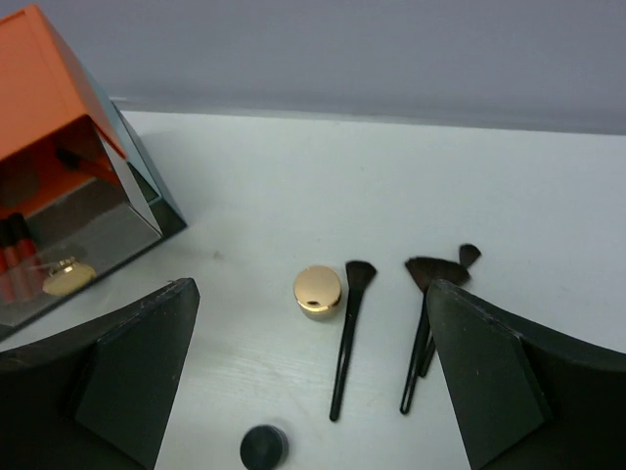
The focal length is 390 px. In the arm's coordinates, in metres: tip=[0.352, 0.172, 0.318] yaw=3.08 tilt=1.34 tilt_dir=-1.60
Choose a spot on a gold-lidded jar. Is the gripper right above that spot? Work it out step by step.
Gold-lidded jar: pixel (318, 284)
Going straight down, the gripper lands at: (349, 384)
Offset right in the image ≈ -0.029 m
Offset up in the image ≈ 0.103 m
Image right, in the arm's axes = (cos(yaw), sin(yaw)) = (cos(3.08), sin(3.08)) = (-0.998, 0.062)
Image up, in the arm's axes = (-sin(yaw), cos(yaw)) = (-0.062, -0.998)
Move = offset right × image right + offset up × image up = -0.029 × (-0.998, 0.062) + 0.103 × (-0.062, -0.998) = (0.023, -0.105) m
Target = tip + move = (0.352, 0.172) + (0.023, -0.105) = (0.375, 0.067) m
Length of the move = √(0.023² + (-0.105)²) = 0.107 m
Lined up (within 0.02 m)? 0.107 ≥ 0.02, so no
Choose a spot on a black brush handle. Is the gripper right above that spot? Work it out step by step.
Black brush handle: pixel (355, 296)
Going straight down, the gripper lands at: (349, 384)
Offset right in the image ≈ 0.011 m
Offset up in the image ≈ 0.101 m
Image right, in the arm's axes = (cos(yaw), sin(yaw)) = (cos(3.08), sin(3.08)) = (-0.998, 0.062)
Image up, in the arm's axes = (-sin(yaw), cos(yaw)) = (-0.062, -0.998)
Move = offset right × image right + offset up × image up = 0.011 × (-0.998, 0.062) + 0.101 × (-0.062, -0.998) = (-0.017, -0.100) m
Target = tip + move = (0.352, 0.172) + (-0.017, -0.100) = (0.335, 0.072) m
Length of the move = √((-0.017)² + (-0.100)²) = 0.101 m
Lined up (within 0.02 m)? 0.101 ≥ 0.02, so no
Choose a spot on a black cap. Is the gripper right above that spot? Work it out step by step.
Black cap: pixel (264, 445)
Going straight down, the gripper lands at: (349, 384)
Offset right in the image ≈ -0.085 m
Offset up in the image ≈ -0.060 m
Image right, in the arm's axes = (cos(yaw), sin(yaw)) = (cos(3.08), sin(3.08)) = (-0.998, 0.062)
Image up, in the arm's axes = (-sin(yaw), cos(yaw)) = (-0.062, -0.998)
Move = offset right × image right + offset up × image up = -0.085 × (-0.998, 0.062) + (-0.060) × (-0.062, -0.998) = (0.089, 0.055) m
Target = tip + move = (0.352, 0.172) + (0.089, 0.055) = (0.441, 0.227) m
Length of the move = √(0.089² + 0.055²) = 0.105 m
Lined up (within 0.02 m)? 0.105 ≥ 0.02, so no
